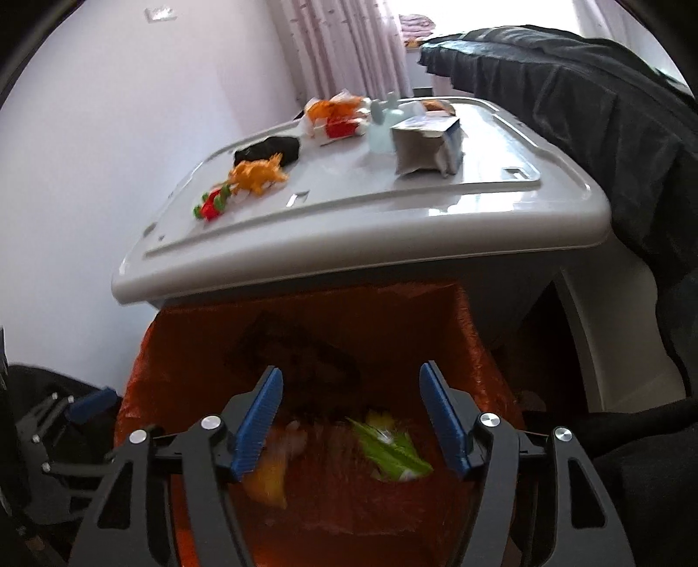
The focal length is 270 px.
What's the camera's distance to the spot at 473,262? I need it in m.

0.212 metres

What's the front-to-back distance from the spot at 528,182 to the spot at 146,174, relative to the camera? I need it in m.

0.335 metres

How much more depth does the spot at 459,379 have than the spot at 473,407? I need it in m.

0.106 metres

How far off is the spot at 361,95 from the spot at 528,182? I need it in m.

1.974 metres

